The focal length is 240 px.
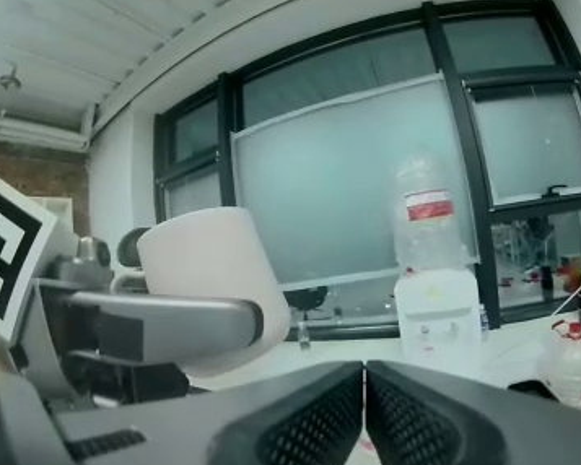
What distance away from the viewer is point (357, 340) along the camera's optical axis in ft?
4.743

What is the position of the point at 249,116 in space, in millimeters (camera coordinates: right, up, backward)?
(-364, 947, -1984)

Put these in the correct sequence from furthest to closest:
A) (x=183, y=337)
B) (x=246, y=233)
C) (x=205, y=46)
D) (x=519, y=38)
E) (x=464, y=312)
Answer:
(x=205, y=46), (x=519, y=38), (x=464, y=312), (x=246, y=233), (x=183, y=337)

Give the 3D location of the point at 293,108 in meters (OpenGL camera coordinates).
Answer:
(-0.008, 0.934, -1.778)

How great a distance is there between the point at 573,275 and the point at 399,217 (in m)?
1.549

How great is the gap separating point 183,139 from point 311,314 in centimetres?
202.6

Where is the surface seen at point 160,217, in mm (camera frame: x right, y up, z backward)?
(-1222, 145, -2306)

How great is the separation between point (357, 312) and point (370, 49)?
1895 millimetres

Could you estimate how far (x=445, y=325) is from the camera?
0.734m

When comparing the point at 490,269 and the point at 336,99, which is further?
the point at 336,99

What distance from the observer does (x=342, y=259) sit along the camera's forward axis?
1542 millimetres

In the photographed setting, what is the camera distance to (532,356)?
722 millimetres

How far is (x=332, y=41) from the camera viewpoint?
153.0cm

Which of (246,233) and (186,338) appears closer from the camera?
(186,338)

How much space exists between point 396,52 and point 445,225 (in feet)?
4.644

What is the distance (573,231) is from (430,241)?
139.0 cm

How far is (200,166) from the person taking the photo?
2066 mm

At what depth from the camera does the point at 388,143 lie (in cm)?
137.2

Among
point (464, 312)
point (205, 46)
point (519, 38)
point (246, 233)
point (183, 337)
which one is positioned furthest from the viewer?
point (205, 46)

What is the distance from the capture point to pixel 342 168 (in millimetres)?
1518

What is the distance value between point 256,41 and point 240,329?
2096 millimetres

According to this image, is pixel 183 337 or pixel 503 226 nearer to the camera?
pixel 183 337

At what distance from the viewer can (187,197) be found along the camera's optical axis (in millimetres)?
2228
